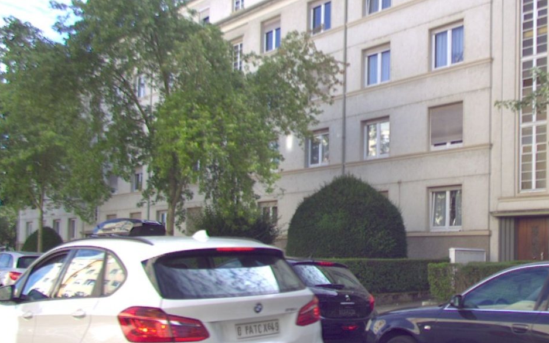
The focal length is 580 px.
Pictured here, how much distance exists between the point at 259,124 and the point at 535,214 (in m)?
9.54

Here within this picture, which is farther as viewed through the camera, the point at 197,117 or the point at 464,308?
the point at 197,117

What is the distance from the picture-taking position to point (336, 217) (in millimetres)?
17211

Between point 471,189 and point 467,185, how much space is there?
0.19 metres

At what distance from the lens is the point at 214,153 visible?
53.2 ft

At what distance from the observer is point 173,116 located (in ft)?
57.7

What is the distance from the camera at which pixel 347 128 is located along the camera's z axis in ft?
84.0

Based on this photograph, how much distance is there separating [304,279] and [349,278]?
67cm

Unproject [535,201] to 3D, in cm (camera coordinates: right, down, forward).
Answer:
(863, 91, 1832)

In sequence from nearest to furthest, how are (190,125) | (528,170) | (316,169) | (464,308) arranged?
(464,308)
(190,125)
(528,170)
(316,169)

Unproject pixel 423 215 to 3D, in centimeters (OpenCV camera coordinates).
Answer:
(571, 159, 2178)

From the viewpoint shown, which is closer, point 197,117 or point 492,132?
point 197,117

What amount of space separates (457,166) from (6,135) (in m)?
21.3

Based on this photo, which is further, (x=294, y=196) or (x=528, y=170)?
(x=294, y=196)

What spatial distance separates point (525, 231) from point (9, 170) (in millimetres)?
22155

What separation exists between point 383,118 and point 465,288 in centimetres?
1947

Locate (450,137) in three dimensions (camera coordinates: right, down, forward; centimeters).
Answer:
(657, -127, 2138)

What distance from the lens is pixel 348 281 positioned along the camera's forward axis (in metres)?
4.06

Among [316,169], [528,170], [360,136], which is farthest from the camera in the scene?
[316,169]

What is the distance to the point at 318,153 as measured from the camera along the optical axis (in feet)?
90.7

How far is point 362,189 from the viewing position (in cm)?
1807

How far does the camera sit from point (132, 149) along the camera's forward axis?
1972cm

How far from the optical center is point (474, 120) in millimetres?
20438
